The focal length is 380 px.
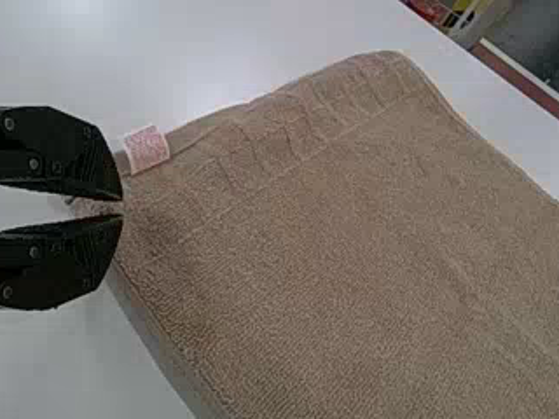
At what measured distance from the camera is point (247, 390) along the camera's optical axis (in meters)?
0.187

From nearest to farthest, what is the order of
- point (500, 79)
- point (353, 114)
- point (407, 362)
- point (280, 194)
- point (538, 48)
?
point (407, 362) < point (280, 194) < point (353, 114) < point (500, 79) < point (538, 48)

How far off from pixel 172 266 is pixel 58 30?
0.690ft

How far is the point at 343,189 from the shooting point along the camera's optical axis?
279 millimetres

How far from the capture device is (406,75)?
38.6cm

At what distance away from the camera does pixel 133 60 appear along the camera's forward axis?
0.282 metres

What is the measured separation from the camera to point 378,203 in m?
0.283

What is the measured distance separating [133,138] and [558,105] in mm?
2870

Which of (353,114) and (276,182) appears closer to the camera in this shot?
(276,182)

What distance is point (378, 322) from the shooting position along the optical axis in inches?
9.01

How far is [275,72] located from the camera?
32.7 centimetres

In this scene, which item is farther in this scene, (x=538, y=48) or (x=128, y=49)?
(x=538, y=48)

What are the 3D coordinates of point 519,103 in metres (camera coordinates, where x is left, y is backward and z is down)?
(-0.264, -0.435, -0.117)

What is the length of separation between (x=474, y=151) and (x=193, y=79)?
258 mm

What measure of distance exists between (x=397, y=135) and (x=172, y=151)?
0.194 metres

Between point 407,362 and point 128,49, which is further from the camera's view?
point 128,49

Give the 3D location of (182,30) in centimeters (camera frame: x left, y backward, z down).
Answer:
(8.4, -31.9, -15.5)

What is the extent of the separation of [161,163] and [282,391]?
0.153m

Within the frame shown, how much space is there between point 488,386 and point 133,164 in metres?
0.251

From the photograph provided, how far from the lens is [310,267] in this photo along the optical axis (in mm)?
236

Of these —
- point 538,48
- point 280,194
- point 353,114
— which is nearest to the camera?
point 280,194

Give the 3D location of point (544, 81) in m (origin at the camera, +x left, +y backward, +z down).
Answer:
(-1.709, -2.565, -0.834)

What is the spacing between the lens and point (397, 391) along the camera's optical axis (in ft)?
0.685
